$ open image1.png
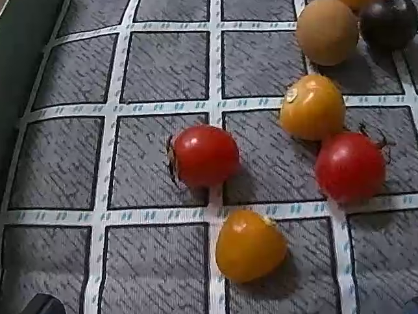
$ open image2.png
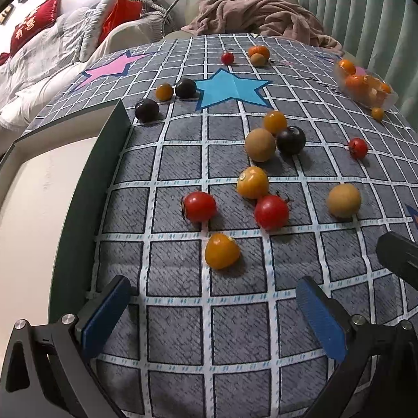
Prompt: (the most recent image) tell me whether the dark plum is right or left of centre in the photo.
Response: right

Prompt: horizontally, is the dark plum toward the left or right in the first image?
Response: right

